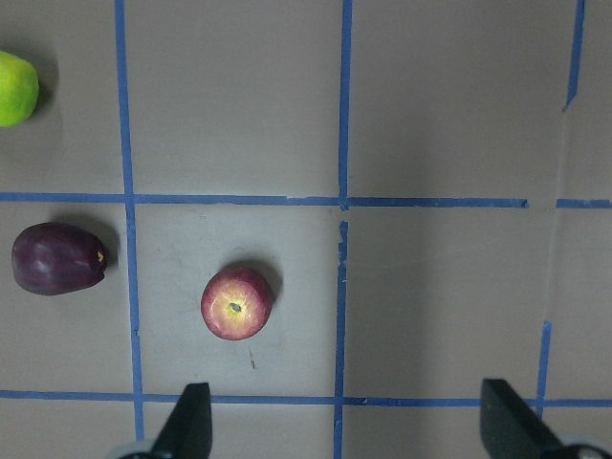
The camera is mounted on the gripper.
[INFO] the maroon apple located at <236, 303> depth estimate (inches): 18
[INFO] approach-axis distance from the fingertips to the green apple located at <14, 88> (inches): 11
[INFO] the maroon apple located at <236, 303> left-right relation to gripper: left
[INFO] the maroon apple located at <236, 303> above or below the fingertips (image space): above
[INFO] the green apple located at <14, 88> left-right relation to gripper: left
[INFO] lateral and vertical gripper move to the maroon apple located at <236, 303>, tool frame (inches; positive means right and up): -3, -2
